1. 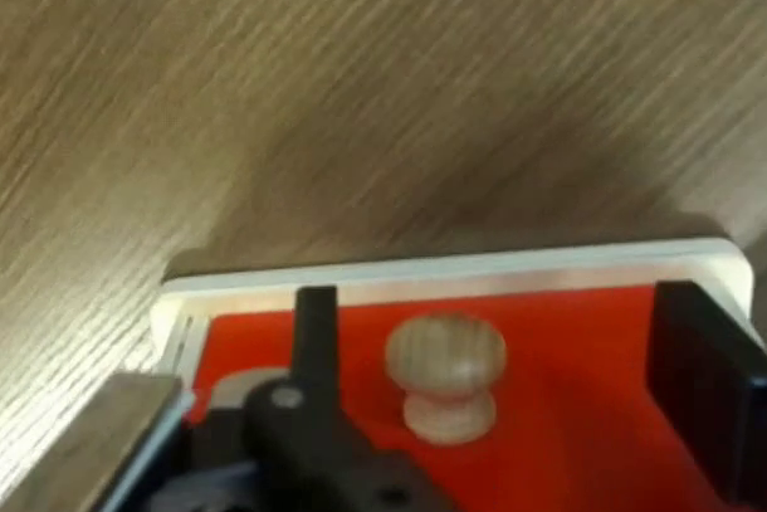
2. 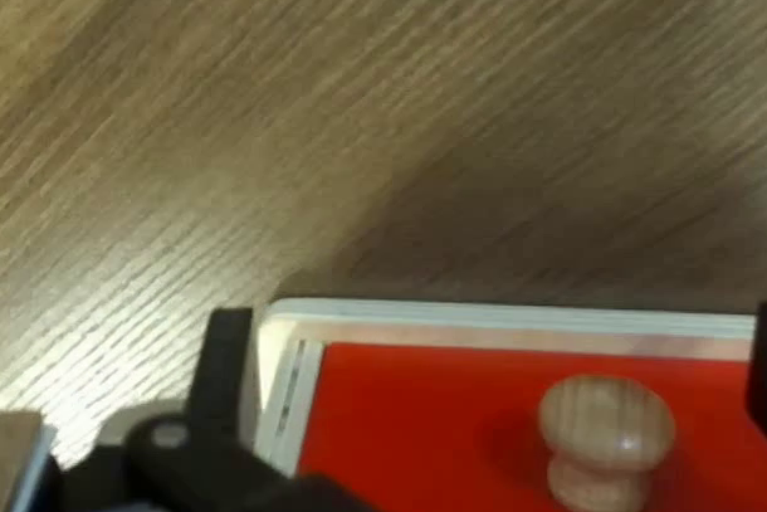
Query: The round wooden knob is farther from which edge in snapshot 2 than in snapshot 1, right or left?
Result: Left.
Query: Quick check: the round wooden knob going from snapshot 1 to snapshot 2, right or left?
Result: Right.
